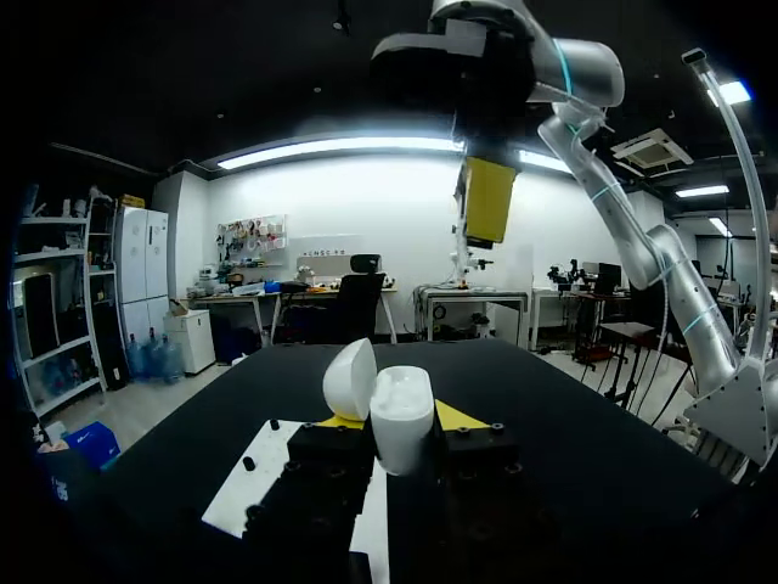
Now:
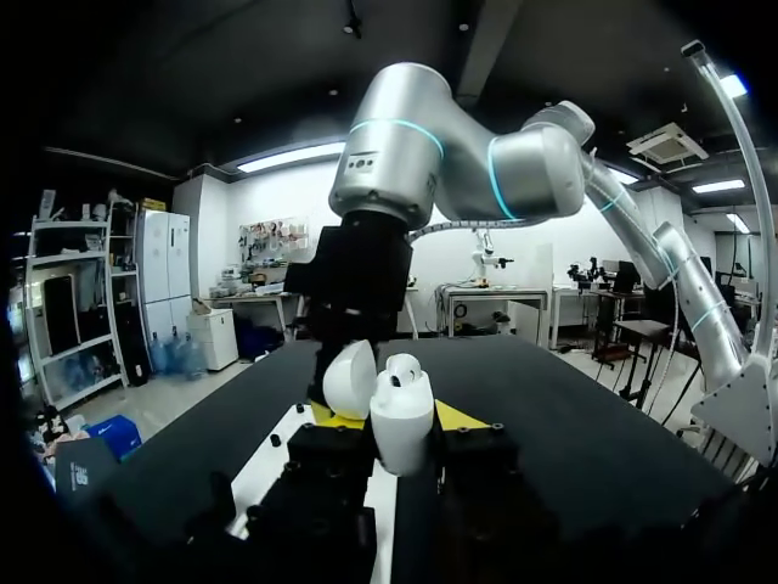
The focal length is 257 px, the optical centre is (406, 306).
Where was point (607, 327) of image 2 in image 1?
[587, 329]
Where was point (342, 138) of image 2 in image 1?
[325, 136]
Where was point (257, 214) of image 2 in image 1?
[235, 213]
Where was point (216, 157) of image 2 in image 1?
[198, 153]
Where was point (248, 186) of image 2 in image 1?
[228, 184]
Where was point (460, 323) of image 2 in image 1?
[438, 324]
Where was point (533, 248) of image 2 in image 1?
[513, 250]
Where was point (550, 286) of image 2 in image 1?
[529, 288]
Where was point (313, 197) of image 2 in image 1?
[291, 196]
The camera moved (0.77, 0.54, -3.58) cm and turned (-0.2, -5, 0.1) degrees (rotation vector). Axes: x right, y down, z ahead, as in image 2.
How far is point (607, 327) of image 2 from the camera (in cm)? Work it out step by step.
In image 1: (587, 329)
Lens distortion: too large to triangulate
Depth by eye: about 255.4 cm
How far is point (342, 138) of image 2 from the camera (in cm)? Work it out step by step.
In image 1: (325, 136)
Lens distortion: too large to triangulate
Depth by eye: about 251.8 cm
